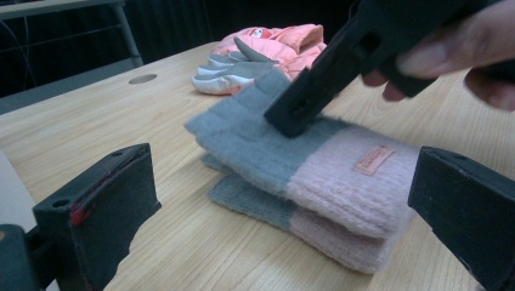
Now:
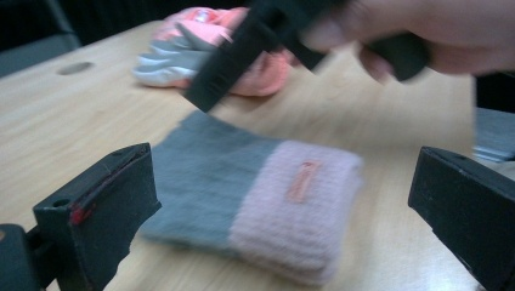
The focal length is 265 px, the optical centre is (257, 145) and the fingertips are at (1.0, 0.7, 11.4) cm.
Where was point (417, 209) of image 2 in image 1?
[482, 203]
